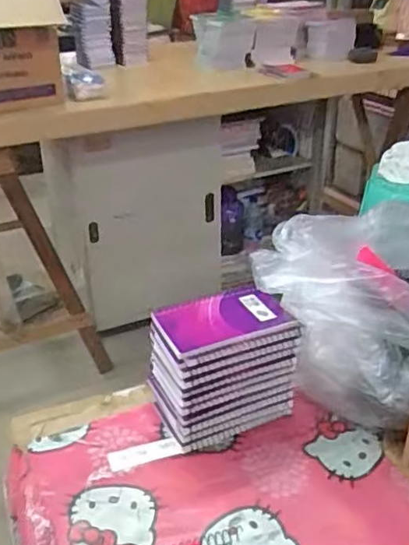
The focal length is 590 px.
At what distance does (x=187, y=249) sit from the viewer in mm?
1973

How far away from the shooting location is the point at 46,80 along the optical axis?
136.7 centimetres

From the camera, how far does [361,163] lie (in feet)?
9.108

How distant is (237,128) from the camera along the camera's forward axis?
1.857 m

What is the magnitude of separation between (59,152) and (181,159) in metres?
0.366

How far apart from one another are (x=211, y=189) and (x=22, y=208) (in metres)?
0.649

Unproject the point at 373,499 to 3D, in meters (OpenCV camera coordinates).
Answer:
(0.157, 0.211, 0.558)

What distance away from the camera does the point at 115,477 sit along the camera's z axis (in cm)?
57.9

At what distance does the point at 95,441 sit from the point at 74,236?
1.477 meters

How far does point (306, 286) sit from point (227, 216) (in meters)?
1.613

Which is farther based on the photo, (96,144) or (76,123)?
(96,144)

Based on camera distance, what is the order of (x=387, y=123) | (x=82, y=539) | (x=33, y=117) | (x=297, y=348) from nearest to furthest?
(x=82, y=539), (x=297, y=348), (x=33, y=117), (x=387, y=123)

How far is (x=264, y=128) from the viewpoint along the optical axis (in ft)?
6.341

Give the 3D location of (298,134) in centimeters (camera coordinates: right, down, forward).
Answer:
(31.4, -46.2, 195.1)

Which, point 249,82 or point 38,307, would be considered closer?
point 249,82

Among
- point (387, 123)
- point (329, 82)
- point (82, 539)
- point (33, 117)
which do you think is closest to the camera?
point (82, 539)

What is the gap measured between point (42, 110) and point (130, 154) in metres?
0.368

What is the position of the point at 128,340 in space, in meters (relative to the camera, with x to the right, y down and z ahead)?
(-0.235, 0.210, 1.826)

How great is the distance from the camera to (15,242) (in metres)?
2.197

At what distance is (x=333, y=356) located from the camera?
59.6 cm

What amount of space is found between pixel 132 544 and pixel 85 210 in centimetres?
153.9

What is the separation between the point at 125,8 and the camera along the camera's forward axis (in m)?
1.628
